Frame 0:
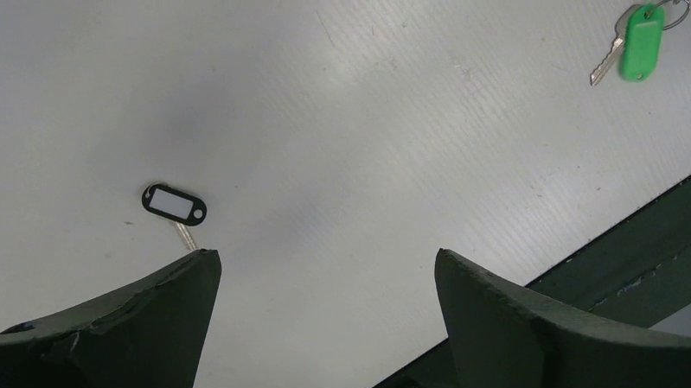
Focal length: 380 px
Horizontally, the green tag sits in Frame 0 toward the right.
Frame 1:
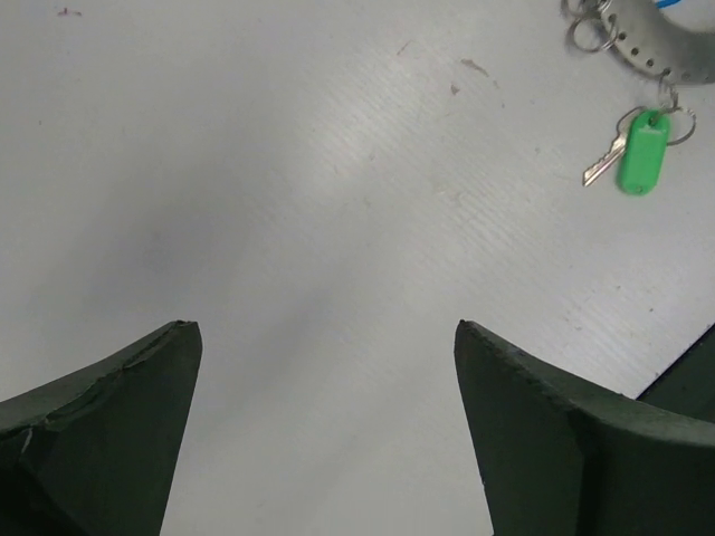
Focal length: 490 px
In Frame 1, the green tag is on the right.
